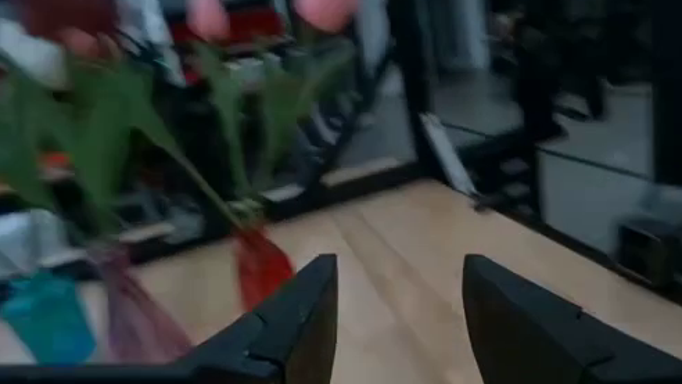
The spot at pixel x=545, y=233 lies at roughly 50cm from the camera.
The estimated depth of the spot at pixel x=607, y=157 from the camera is 302cm.
The range from the camera to the spot at pixel x=39, y=172 is 33cm.
The distance between the lens and the spot at pixel x=456, y=96 is 567cm.
